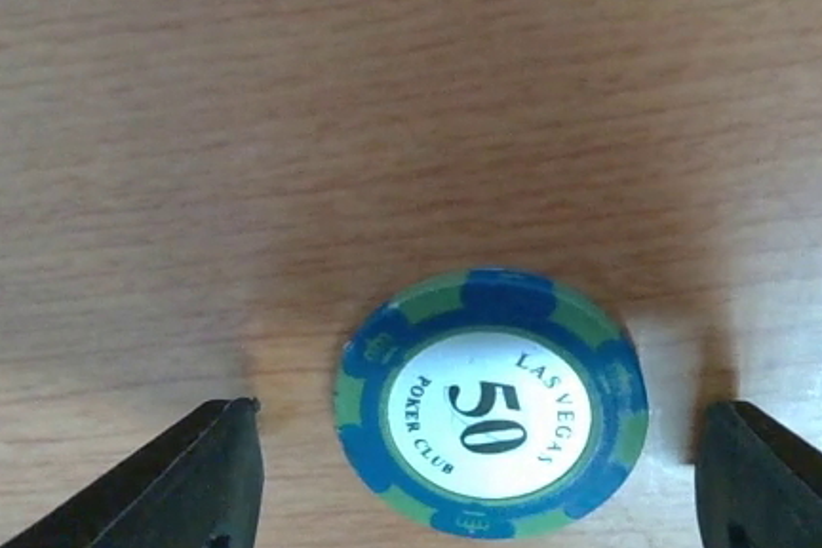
Please tell me the depth of the blue-green poker chip seen at [491, 391] as seen from the camera.
a. 2.0 inches b. 6.6 inches c. 3.7 inches d. 11.7 inches
Answer:
c
The blue-green poker chip seen at [491, 391] less wide than 3 inches?
a. Yes b. No
Answer:
a
